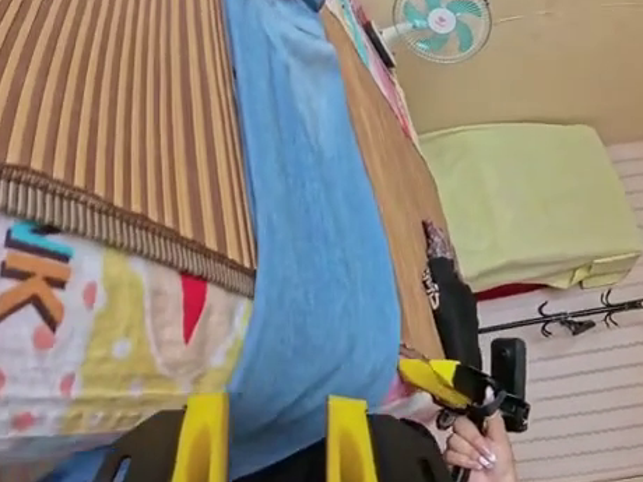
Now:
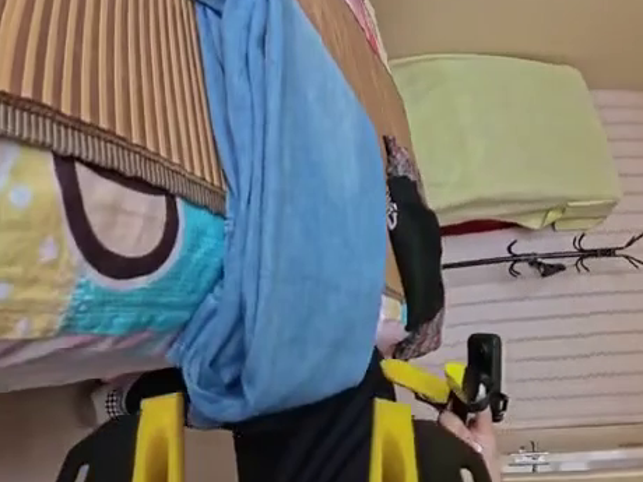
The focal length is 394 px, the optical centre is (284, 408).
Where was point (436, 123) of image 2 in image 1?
[465, 194]
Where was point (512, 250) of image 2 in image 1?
[543, 311]
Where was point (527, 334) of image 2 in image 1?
[563, 391]
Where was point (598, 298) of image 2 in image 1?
[629, 350]
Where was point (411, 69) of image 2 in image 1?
[438, 143]
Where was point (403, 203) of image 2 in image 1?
[442, 282]
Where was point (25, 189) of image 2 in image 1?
[246, 327]
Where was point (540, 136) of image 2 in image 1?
[562, 198]
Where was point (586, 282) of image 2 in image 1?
[615, 336]
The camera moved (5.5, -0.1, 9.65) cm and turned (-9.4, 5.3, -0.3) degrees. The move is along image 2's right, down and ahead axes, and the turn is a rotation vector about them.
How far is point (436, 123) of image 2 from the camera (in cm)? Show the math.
Same point in image 1: (465, 194)
Lens distortion: too large to triangulate
Estimated depth ~ 164.5 cm
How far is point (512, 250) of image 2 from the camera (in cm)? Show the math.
Same point in image 1: (543, 311)
Lens distortion: too large to triangulate
Estimated depth ~ 196.0 cm
